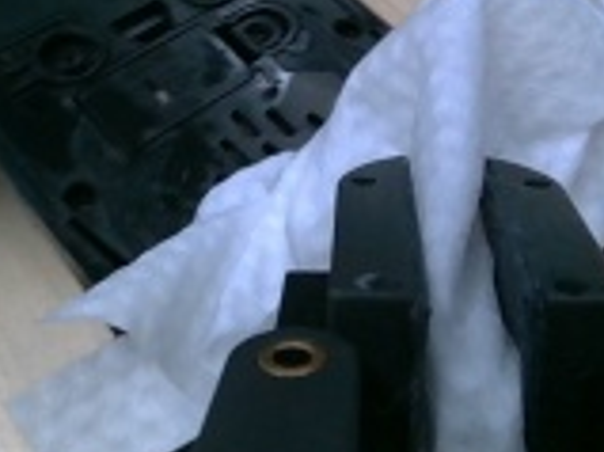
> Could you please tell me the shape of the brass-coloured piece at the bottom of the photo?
It is ring-shaped, with a dark hole in the middle.
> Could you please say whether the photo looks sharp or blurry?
Rather soft and blurry
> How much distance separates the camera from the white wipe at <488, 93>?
approx. 4 inches
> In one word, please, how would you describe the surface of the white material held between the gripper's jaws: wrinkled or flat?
Wrinkled
